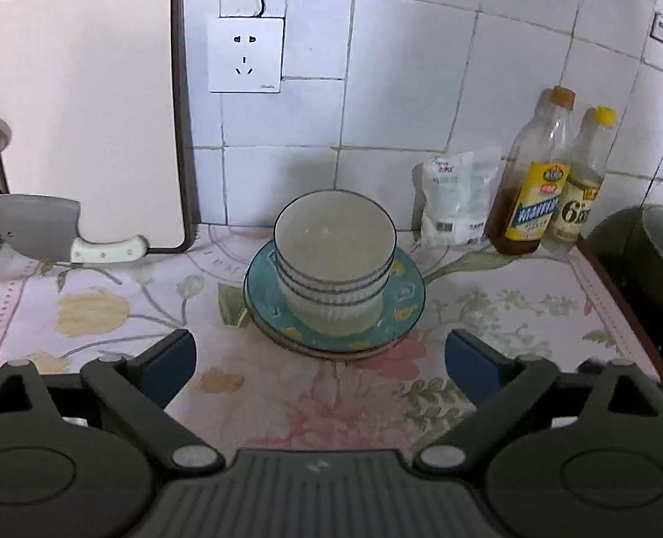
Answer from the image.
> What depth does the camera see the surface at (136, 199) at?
~511 millimetres
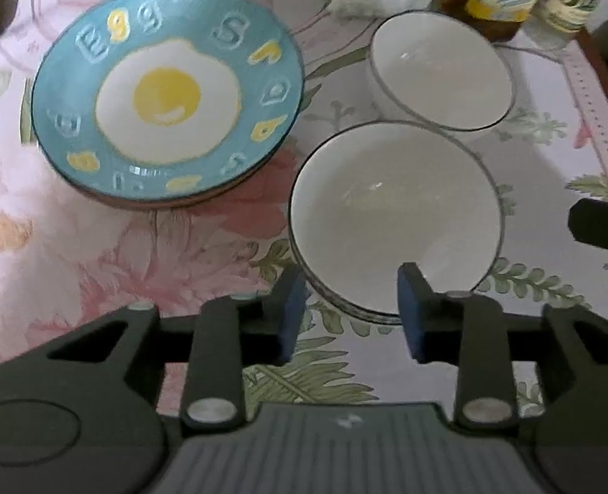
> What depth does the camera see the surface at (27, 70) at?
~355 millimetres
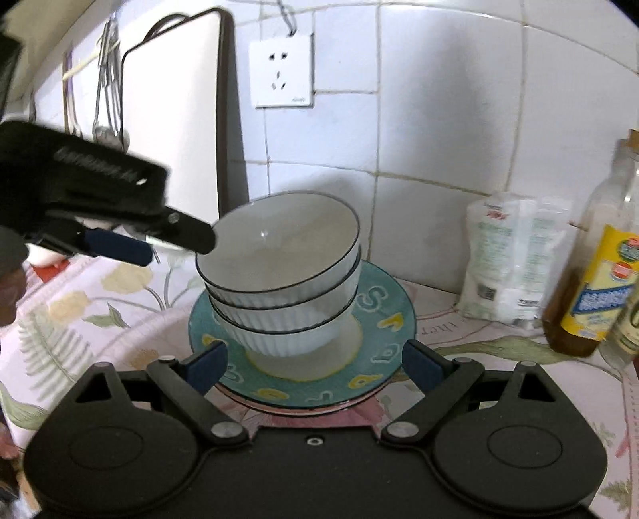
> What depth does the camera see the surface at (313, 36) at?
~264 millimetres
